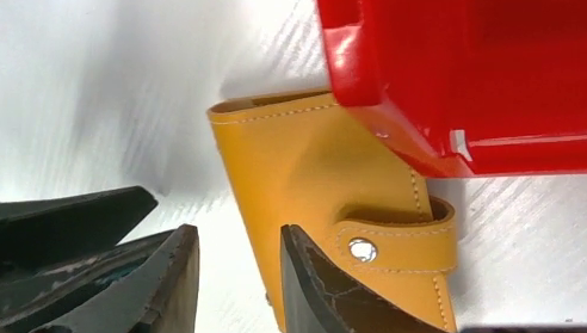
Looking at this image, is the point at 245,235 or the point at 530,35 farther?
the point at 245,235

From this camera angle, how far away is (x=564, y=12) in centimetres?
14.2

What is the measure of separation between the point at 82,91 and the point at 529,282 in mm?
198

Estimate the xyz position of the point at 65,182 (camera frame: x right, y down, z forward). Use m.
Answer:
(-0.124, 0.008, 0.268)

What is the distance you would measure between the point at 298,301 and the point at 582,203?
0.348ft

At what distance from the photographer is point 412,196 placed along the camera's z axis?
0.169 metres

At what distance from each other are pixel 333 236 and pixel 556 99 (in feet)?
0.289

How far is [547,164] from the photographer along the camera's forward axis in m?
0.128

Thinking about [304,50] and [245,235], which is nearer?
[304,50]

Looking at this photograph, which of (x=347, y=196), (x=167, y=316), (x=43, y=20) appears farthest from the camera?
(x=43, y=20)

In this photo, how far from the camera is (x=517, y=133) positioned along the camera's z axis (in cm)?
11.7

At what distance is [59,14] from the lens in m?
0.217

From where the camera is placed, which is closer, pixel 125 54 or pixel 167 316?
pixel 167 316

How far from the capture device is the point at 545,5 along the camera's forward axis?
143 millimetres

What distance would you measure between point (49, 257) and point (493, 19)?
0.622 ft

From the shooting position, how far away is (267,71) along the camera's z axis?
0.613 ft

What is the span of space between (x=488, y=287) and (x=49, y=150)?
8.55 inches

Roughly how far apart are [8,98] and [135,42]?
0.326ft

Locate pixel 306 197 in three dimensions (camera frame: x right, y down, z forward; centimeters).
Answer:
(0.4, 1.1, 18.3)

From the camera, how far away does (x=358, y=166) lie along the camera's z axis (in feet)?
0.560

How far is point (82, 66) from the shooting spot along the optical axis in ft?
0.734

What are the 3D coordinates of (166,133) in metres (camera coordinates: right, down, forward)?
(-0.056, -0.014, 0.221)

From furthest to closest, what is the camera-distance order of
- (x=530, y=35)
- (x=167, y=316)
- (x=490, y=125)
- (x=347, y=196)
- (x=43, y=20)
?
(x=43, y=20)
(x=347, y=196)
(x=530, y=35)
(x=490, y=125)
(x=167, y=316)
